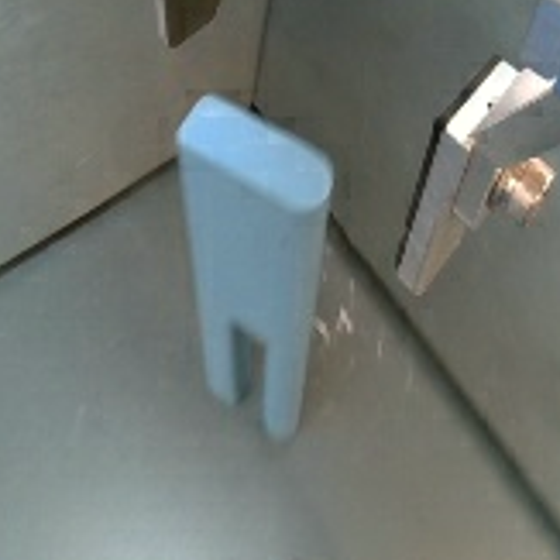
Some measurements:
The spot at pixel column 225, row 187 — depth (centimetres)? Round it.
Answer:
18 centimetres
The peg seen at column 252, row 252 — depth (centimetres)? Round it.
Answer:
19 centimetres
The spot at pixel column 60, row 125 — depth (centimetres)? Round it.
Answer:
32 centimetres
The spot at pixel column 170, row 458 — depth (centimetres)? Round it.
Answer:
28 centimetres
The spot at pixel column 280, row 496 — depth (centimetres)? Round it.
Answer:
28 centimetres
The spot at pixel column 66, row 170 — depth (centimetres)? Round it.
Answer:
33 centimetres
